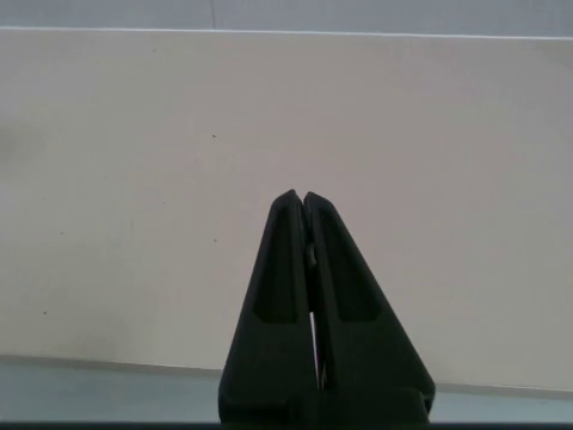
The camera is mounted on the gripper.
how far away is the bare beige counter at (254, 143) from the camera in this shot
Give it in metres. Roughly 0.421 m from the viewpoint.
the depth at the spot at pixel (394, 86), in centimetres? Estimated at 50.5 cm.
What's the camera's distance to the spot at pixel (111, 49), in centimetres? 55.9 cm from the camera.
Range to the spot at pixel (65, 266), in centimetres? The spot at pixel (65, 266) sits about 31.6 cm away.
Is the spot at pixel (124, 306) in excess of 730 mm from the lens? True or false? False.
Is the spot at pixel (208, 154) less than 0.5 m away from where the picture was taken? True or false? True.
